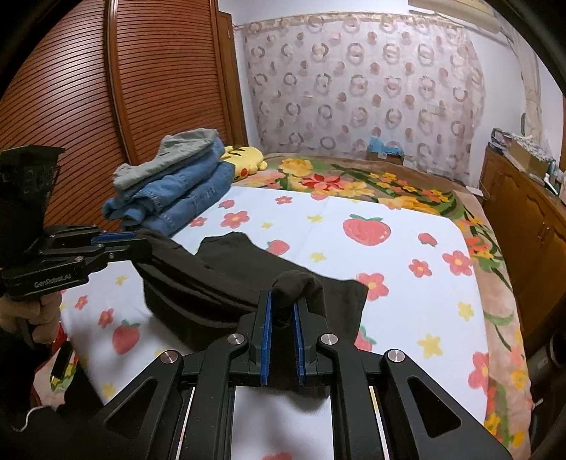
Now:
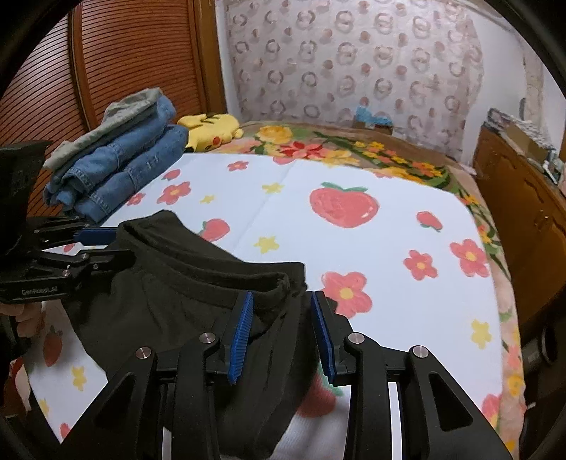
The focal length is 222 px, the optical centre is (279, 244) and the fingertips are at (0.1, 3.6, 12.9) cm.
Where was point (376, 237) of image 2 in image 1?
[389, 252]
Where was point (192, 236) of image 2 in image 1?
[261, 252]
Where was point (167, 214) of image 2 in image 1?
[239, 235]
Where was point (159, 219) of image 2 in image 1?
[233, 238]
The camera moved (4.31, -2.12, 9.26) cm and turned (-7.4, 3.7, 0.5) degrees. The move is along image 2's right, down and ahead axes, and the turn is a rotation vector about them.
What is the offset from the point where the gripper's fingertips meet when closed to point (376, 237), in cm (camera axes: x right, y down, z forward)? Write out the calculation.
Match in image 1: (389, 252)
Lens distortion: small
With the camera's turn undone = (389, 252) rotated by (7.4, -3.7, -0.5) degrees = (372, 223)
Shift in y = 223 − 237 = -14 px
Pixels from centre = 223 − 244 = -21 px
Depth = (focal length × move down − pixels from centre × move ahead) ÷ shift = (222 × (-2.12) − (-21) × 9.26) ÷ (-14) = (-470.64 − (-194.46)) ÷ (-14) = -276.18 ÷ (-14) = 19.7 cm
Right of the camera ≈ 9.3 cm
Down from the camera ≈ -0.6 cm
From the fingertips = (right, down, depth) − fingertips = (9.3, -0.6, 19.7) − (0.1, 3.6, 12.9) = (9.2, -4.2, 6.8) cm
Between the fingers? no
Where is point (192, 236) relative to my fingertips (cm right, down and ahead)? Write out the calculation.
Match in image 1: (261, 252)
Lens distortion: too large to triangulate
Estimated depth ≈ 19.8 cm
Right of the camera ≈ -8.2 cm
Down from the camera ≈ -0.7 cm
From the fingertips = (right, down, depth) − fingertips = (-8.2, -0.7, 19.8) − (0.1, 3.6, 12.9) = (-8.3, -4.3, 6.9) cm
Between the fingers? no
